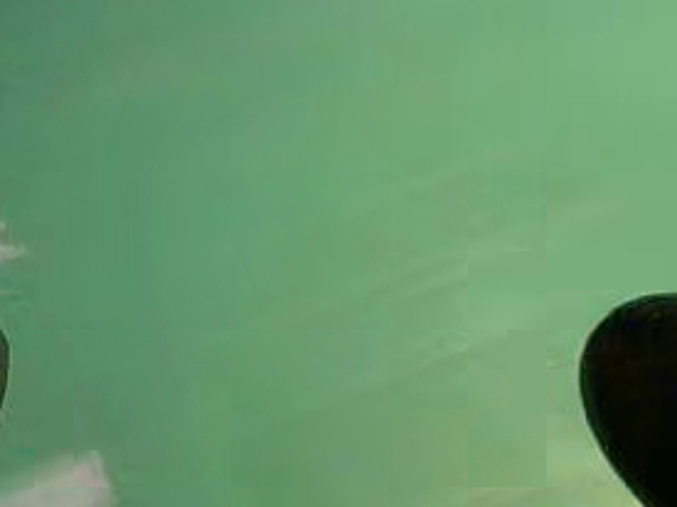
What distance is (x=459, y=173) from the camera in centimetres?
33.5

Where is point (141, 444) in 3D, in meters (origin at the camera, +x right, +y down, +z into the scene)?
(-0.055, 0.053, 0.273)

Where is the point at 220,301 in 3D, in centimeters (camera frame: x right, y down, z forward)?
(-3.7, 1.5, 30.9)

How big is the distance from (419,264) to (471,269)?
1.6 cm

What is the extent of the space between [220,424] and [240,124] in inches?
5.52

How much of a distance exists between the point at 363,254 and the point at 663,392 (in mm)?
223

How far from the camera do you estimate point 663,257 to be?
29.3 centimetres

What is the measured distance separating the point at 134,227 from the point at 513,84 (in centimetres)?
14.4

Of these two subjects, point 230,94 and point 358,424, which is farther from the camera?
point 230,94

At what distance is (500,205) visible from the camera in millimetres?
320

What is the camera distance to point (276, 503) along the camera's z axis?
253 millimetres

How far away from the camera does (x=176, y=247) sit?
0.332 metres

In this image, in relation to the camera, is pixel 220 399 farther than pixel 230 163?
No

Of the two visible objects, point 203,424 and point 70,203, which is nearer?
point 203,424

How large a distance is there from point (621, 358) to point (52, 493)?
204 millimetres

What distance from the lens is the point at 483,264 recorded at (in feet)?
0.992

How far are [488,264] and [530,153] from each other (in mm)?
53

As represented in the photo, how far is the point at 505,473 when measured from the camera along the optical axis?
0.249 m

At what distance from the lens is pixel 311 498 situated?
0.252 m

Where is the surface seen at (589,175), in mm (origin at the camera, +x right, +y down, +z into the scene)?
(78, -24, 323)

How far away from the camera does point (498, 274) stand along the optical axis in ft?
0.981
